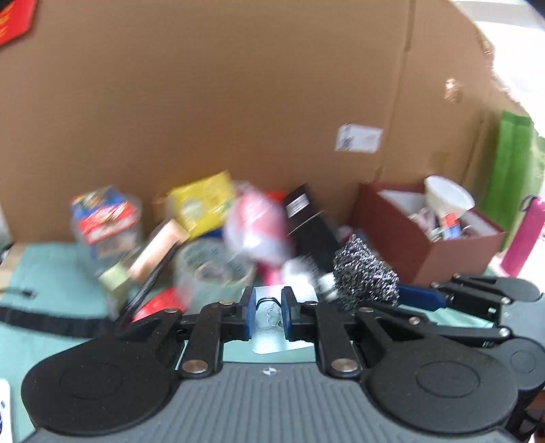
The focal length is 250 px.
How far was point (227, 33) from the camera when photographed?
23.5 cm

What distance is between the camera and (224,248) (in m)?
0.295

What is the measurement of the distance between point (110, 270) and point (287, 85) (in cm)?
30.5

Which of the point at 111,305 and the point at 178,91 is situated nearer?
the point at 111,305

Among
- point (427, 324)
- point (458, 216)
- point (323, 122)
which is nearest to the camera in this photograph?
point (427, 324)

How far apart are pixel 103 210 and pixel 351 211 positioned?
395mm

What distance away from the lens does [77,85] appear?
21.1 centimetres

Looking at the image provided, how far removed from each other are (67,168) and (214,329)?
0.344 metres

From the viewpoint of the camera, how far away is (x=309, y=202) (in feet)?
1.045

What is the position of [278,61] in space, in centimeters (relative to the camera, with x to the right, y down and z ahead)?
(1.1, -21.6, 27.2)

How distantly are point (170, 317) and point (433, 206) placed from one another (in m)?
0.503

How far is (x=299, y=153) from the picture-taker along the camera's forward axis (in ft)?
1.169

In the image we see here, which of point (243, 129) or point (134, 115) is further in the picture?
point (243, 129)

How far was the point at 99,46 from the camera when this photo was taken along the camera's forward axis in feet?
0.630

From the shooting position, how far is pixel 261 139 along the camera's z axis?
0.330m

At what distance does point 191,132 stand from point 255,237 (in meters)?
0.159

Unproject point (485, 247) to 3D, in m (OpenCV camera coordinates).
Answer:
(0.390, 0.030, 0.331)

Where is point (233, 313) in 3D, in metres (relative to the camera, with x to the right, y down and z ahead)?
(-0.015, 0.035, 0.104)

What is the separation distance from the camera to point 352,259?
173mm

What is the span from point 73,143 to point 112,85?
95 mm

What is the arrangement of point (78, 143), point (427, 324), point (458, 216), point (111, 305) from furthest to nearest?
1. point (458, 216)
2. point (78, 143)
3. point (111, 305)
4. point (427, 324)

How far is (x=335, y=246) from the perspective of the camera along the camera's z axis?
30.7 cm
